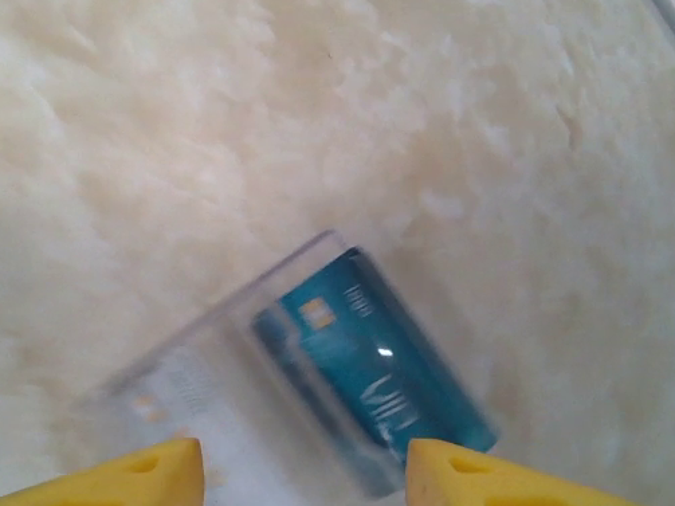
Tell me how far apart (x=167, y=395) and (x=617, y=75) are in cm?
33.2

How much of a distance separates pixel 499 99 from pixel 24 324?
274 mm

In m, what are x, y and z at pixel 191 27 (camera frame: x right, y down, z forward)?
(-0.074, -0.113, 0.263)

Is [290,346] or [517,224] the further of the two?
[517,224]

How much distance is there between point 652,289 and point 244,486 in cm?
26.3

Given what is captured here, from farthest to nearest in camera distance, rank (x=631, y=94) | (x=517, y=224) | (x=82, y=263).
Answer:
(x=631, y=94), (x=517, y=224), (x=82, y=263)

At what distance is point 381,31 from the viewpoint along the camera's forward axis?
11.74 inches

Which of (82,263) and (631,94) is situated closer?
(82,263)

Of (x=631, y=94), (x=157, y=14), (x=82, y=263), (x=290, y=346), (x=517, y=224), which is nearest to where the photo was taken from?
(x=290, y=346)

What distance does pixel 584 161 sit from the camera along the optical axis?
32.5 centimetres

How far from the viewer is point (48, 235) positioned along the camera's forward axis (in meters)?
0.221

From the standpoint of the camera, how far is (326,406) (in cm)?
20.3

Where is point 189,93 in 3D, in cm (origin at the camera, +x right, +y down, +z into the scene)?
(-7.2, -7.8, 25.5)

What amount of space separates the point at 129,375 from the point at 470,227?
0.613 ft

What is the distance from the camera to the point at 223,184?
25.1cm

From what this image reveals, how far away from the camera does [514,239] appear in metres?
0.297

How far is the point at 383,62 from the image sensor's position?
0.965 feet

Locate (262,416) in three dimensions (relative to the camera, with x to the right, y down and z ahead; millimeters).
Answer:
(-34, 73, 233)

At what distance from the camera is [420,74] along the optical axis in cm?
30.0

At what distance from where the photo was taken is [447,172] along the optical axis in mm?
292

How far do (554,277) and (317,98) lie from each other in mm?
163

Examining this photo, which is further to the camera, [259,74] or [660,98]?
[660,98]

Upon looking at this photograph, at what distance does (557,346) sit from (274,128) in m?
0.190
